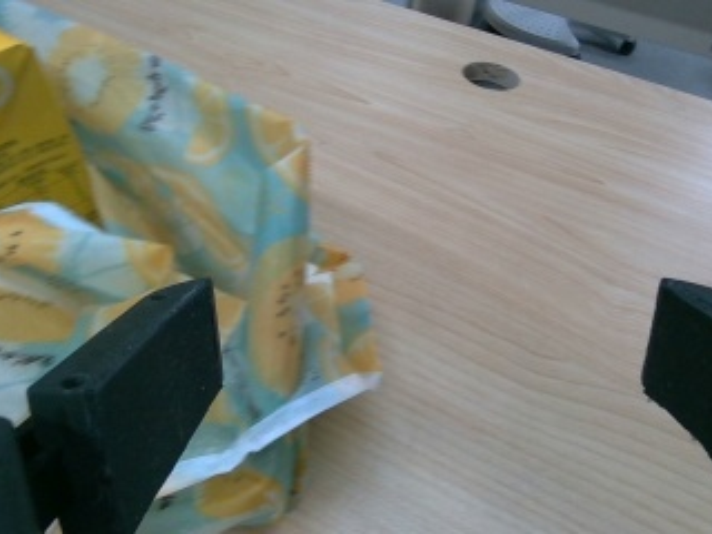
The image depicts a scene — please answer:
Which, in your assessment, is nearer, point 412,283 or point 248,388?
point 248,388

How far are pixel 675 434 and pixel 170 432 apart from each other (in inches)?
8.09

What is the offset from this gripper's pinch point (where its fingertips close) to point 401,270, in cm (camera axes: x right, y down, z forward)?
(0.7, -0.5, 13.9)

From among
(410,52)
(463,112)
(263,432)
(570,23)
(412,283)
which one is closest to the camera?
(263,432)

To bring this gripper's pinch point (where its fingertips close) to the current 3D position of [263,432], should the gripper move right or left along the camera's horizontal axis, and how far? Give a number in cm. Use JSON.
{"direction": "left", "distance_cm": 4.4}

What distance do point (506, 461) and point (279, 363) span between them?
0.330 ft

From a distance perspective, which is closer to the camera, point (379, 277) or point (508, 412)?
point (508, 412)

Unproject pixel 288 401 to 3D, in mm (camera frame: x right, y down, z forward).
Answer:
(-21, 42, 153)

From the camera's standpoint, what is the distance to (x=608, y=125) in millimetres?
357

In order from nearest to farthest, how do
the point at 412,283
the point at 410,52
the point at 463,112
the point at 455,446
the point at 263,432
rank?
the point at 263,432
the point at 455,446
the point at 412,283
the point at 463,112
the point at 410,52

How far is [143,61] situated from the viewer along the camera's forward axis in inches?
7.35

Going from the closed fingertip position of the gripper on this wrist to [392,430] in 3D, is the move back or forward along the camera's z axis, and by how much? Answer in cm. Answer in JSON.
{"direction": "forward", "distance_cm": 8.2}

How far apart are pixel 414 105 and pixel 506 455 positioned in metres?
0.262

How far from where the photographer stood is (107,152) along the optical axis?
19.8 centimetres

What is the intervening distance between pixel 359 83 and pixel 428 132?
8.0 centimetres

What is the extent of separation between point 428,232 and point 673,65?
1.978 meters

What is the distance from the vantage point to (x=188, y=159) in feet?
0.608

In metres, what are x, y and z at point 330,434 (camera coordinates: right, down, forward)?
(-0.010, 0.066, 0.192)

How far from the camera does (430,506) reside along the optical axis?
0.573 feet

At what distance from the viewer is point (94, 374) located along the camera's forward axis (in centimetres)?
6.4

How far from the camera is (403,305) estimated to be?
0.235m

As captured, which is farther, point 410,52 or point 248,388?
point 410,52

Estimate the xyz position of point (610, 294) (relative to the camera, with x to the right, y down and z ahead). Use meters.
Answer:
(0.134, 0.015, 0.244)

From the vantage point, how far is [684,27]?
43.47 inches

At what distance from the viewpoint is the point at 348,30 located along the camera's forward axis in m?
0.445

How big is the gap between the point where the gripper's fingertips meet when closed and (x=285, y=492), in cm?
9.4
